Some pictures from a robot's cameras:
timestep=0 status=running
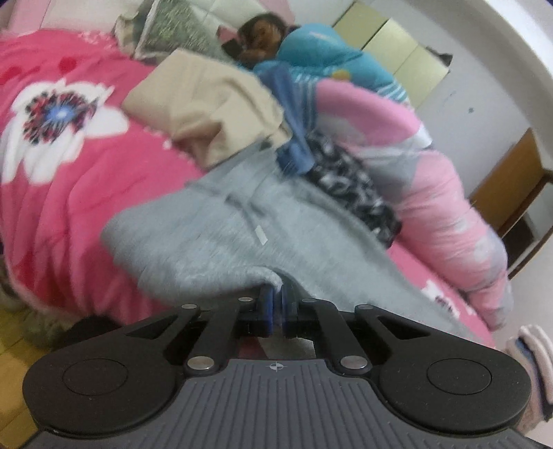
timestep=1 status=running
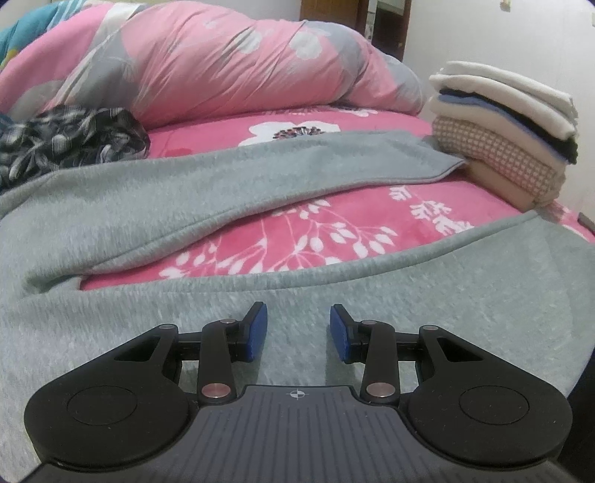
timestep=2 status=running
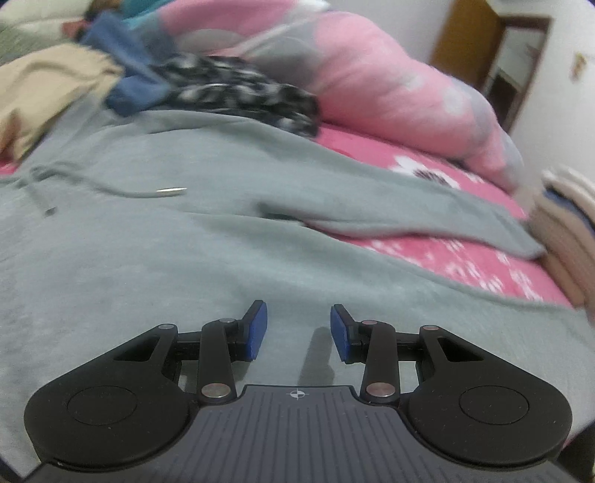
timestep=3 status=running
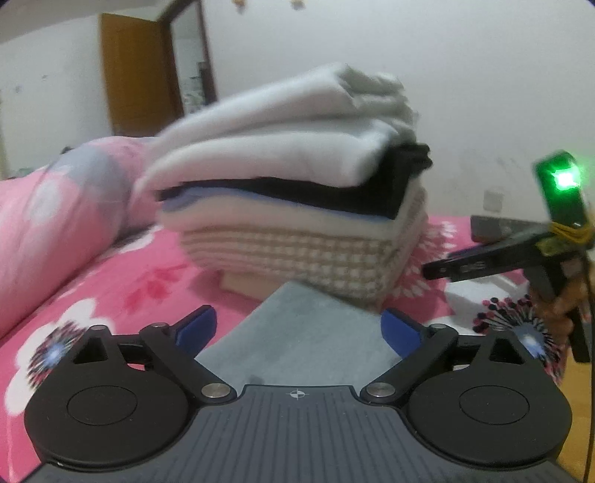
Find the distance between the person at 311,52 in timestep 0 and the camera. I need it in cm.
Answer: Roughly 70.2 centimeters
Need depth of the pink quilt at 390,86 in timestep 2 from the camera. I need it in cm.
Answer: Roughly 55.1 centimeters
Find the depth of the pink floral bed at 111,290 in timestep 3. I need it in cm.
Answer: Roughly 41.1 centimeters
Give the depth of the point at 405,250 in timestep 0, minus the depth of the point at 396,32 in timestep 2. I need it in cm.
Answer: -111.6 centimeters
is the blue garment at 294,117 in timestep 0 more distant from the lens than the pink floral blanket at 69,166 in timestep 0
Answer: Yes
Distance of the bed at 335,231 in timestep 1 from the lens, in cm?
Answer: Roughly 26.0 centimeters
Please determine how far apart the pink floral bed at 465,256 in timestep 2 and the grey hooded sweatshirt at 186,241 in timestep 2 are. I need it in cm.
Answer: Roughly 33.2 centimeters
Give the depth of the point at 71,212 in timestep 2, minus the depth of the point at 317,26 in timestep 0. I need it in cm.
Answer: -65.7 centimeters
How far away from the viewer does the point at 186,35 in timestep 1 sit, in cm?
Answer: Roughly 41.5 centimeters
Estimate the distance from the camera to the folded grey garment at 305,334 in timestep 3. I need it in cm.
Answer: Roughly 19.1 centimeters
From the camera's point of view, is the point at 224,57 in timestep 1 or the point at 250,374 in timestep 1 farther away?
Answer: The point at 224,57 in timestep 1
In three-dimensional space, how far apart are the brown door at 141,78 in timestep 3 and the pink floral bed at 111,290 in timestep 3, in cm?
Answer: Roughly 213.5 centimeters
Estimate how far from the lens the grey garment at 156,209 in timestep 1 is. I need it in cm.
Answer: Roughly 23.6 centimeters
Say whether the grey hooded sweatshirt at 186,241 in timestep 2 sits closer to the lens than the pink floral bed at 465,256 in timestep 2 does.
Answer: Yes
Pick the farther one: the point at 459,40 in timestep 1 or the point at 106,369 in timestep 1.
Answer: The point at 459,40 in timestep 1
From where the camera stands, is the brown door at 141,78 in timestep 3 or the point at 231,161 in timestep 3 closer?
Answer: The point at 231,161 in timestep 3
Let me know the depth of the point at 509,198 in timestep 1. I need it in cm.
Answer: Roughly 40.4 centimeters
